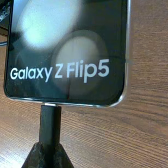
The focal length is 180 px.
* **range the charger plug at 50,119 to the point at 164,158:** 13.7 centimeters
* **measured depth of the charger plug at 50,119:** 8.4 centimeters
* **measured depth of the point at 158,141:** 18.2 centimeters
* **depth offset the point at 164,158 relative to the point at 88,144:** -3.4 centimeters
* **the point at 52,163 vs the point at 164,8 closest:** the point at 52,163
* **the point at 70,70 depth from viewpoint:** 7.5 centimeters
